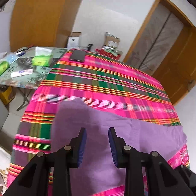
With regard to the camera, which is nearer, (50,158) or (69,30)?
(50,158)

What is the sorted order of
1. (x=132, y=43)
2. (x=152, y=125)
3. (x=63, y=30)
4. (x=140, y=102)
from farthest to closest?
(x=132, y=43)
(x=63, y=30)
(x=140, y=102)
(x=152, y=125)

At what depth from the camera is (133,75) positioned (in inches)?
21.37

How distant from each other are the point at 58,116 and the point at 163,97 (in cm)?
64.6

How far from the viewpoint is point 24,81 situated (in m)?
0.400

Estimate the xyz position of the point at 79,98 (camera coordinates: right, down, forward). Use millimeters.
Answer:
(-57, 2, 284)

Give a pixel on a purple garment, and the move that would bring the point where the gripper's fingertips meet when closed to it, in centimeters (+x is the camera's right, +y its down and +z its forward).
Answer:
[123, 129], offset (7.1, 4.0, 10.9)

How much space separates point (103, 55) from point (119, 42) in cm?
95.3

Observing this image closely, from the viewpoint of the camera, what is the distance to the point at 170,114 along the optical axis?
42.9cm

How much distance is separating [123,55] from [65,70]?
1362 mm

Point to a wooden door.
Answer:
[189,63]

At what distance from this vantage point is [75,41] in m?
1.174

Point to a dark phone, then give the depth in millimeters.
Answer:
(77, 56), 455 millimeters

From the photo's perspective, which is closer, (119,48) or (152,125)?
(152,125)

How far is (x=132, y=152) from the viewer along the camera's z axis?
2.60 inches

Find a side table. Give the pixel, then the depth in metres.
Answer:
[23,78], 0.409 metres

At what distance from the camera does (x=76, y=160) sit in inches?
2.41

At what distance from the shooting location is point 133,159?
0.057 meters

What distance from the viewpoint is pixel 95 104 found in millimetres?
290

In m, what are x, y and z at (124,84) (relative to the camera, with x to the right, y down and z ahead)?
(0.126, -0.068, 0.431)

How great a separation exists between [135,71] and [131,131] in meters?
0.483
